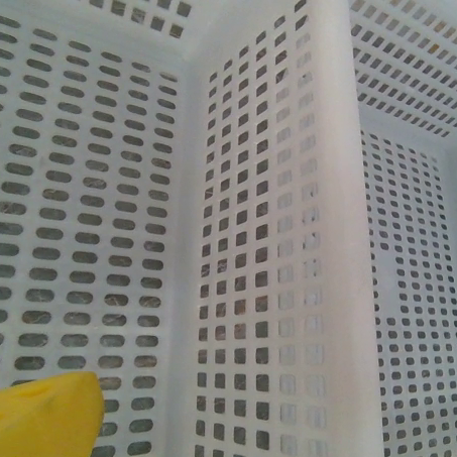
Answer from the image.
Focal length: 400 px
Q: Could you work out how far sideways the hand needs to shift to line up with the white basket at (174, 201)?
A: left by 2.6 in
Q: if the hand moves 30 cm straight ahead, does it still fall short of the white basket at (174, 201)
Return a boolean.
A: false
